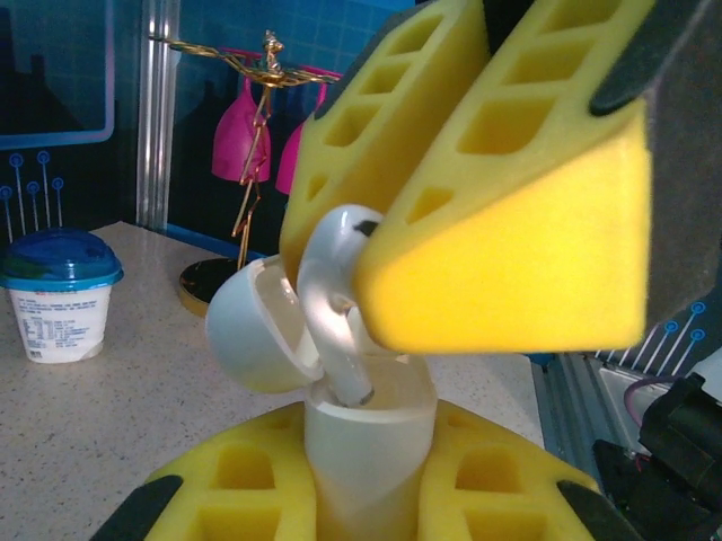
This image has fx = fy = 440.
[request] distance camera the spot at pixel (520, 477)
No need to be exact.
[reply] 68 mm
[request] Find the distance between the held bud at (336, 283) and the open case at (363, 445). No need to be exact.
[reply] 26 mm
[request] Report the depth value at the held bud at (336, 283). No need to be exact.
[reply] 59 mm
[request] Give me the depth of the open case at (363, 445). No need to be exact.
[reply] 66 mm
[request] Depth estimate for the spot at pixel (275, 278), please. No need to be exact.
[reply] 74 mm
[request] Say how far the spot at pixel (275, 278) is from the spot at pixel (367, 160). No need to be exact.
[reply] 25 mm
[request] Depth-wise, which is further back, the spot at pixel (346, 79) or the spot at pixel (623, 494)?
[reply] the spot at pixel (623, 494)
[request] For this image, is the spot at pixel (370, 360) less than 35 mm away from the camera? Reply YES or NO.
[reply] NO
